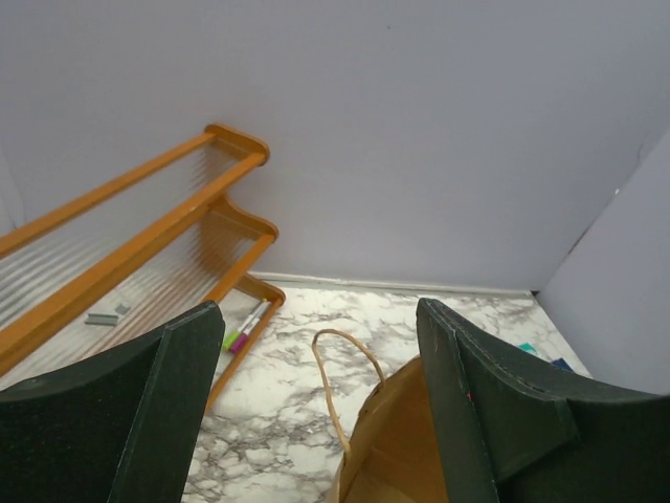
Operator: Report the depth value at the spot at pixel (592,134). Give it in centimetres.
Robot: about 77.6 centimetres
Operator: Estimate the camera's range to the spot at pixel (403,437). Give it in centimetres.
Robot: about 51.4 centimetres
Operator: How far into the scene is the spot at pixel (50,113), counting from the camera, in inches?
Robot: about 22.7 inches
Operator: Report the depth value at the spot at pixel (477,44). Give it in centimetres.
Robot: about 62.0 centimetres
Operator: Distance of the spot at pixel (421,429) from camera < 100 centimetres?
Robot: yes
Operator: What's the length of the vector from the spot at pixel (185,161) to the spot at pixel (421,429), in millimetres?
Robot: about 525 millimetres
